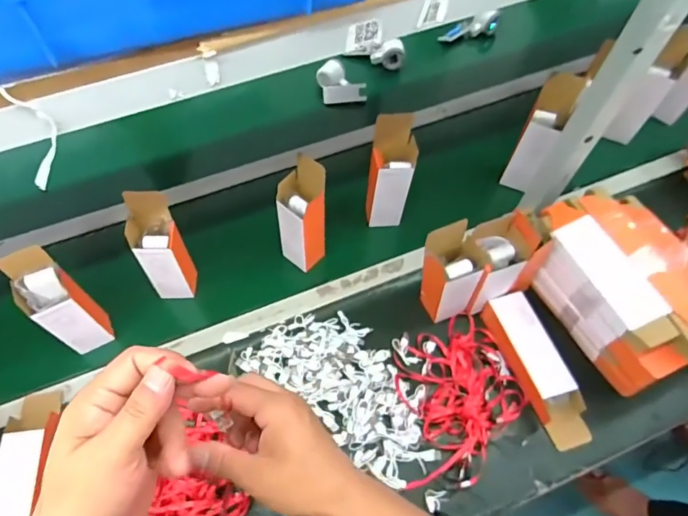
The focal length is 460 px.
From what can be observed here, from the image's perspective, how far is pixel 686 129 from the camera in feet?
4.031

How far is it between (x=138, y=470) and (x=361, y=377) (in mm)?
558

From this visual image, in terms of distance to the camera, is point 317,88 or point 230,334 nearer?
point 230,334

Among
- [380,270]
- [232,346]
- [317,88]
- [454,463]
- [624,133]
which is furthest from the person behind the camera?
[317,88]

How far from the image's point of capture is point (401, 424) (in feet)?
2.462

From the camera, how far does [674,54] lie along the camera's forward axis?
98.4 cm

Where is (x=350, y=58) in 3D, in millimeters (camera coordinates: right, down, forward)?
(15, -543, 1254)

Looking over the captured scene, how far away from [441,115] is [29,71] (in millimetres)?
916

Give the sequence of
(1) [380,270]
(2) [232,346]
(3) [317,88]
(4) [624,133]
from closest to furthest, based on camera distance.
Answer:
(2) [232,346] < (1) [380,270] < (4) [624,133] < (3) [317,88]

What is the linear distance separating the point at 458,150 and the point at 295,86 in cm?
46.5

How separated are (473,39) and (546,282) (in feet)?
2.645

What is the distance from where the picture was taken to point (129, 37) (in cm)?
35.9

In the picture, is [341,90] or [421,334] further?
[341,90]

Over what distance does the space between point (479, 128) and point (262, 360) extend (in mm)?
807

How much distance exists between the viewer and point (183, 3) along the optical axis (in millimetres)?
350

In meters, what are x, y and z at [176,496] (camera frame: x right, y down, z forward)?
(-0.241, 0.342, 0.647)

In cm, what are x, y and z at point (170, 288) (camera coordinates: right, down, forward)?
(-32.0, 5.6, 82.3)

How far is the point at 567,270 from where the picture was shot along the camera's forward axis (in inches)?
29.93

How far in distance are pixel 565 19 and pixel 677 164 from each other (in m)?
0.490

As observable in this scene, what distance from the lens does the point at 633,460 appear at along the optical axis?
1.505m

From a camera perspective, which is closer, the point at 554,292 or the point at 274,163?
the point at 554,292

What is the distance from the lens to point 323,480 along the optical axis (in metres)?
0.354

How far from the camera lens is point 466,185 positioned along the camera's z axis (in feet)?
4.121
